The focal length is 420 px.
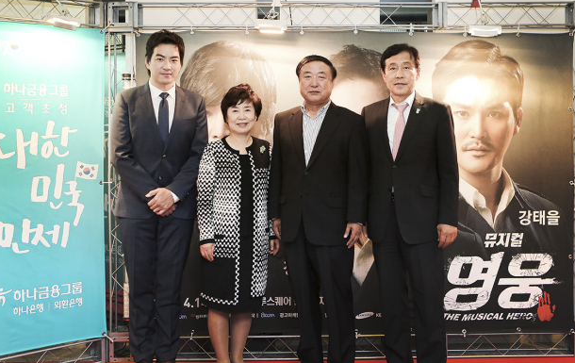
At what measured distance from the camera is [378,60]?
350cm

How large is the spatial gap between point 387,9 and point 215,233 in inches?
130

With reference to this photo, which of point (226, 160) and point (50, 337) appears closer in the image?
point (226, 160)

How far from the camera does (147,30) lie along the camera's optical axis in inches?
140

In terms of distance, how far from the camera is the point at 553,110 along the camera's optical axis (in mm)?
3512

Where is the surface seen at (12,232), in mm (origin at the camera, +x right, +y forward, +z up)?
(-2033, 3063, -377)

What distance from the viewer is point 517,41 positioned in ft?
11.5

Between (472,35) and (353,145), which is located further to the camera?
(472,35)

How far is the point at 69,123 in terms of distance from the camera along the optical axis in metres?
3.22

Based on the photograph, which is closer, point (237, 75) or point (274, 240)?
point (274, 240)

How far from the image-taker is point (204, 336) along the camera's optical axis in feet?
11.2

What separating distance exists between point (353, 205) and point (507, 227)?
1.69m

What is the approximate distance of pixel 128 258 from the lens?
2835 mm

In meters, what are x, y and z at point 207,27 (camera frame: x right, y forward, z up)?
(-0.66, 3.44, 1.27)

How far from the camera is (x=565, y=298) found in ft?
11.3

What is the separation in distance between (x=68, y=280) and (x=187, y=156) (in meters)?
1.37

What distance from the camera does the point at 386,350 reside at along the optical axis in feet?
9.31

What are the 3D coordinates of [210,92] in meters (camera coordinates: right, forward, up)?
(-0.65, 3.50, 0.75)

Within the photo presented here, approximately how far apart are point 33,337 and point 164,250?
1.28 metres

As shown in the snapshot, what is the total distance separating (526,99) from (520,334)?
77.3 inches

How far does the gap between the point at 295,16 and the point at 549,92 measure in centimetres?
253
